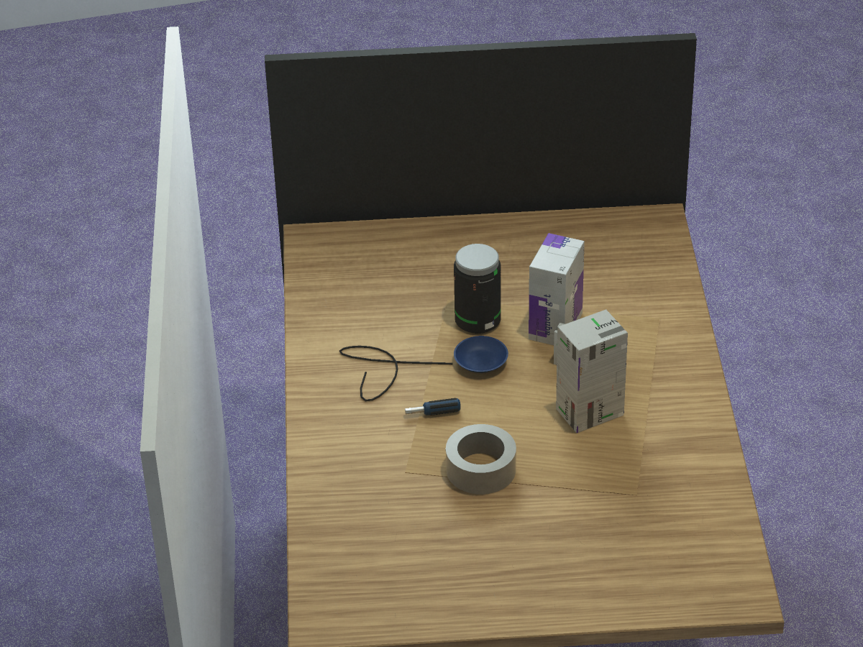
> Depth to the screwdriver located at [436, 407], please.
About 11.9 feet.
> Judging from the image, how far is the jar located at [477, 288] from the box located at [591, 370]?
About 1.0 feet.
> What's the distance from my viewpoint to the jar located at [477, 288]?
About 12.2 feet.
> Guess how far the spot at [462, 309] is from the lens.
About 12.3 feet.
